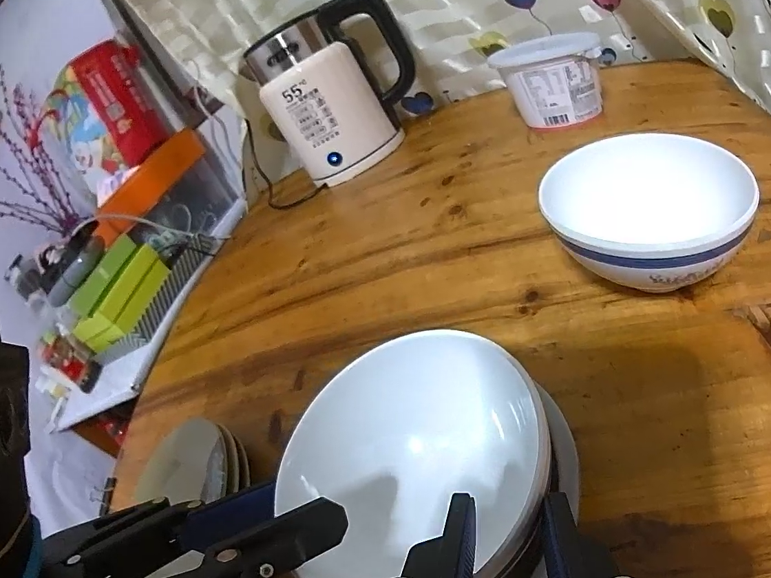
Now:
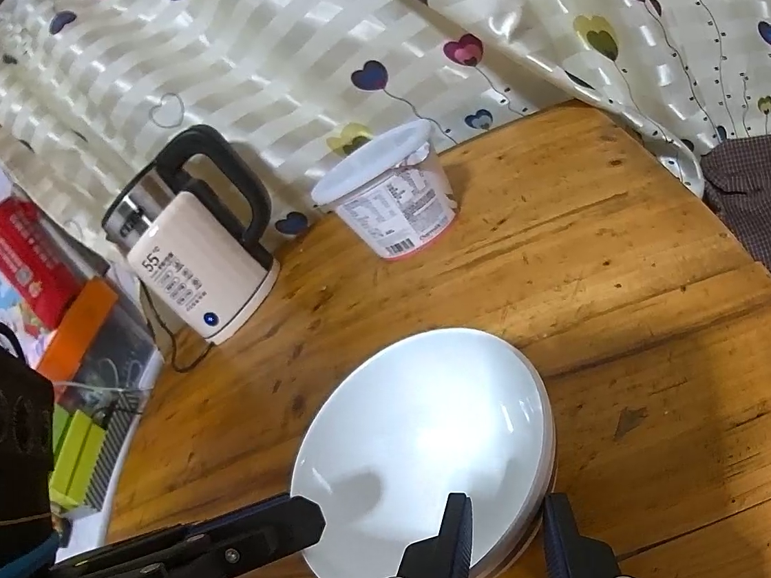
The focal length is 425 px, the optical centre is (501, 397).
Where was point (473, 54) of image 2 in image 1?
[612, 1]
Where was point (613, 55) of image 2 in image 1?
[727, 33]
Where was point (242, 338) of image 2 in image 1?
[361, 182]
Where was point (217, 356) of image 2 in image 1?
[325, 197]
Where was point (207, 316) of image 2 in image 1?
[332, 156]
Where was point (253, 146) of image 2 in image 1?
[404, 25]
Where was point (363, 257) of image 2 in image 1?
[509, 128]
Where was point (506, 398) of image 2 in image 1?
[709, 177]
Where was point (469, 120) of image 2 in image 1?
hidden
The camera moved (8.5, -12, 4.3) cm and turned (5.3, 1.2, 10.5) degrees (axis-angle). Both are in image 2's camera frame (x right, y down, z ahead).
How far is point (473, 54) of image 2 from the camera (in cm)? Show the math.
Same point in image 1: (612, 1)
Lens distortion: too large to triangulate
Depth ~ 41.4 cm
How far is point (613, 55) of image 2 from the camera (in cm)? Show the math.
Same point in image 1: (727, 33)
Lens distortion: too large to triangulate
Depth ~ 40.5 cm
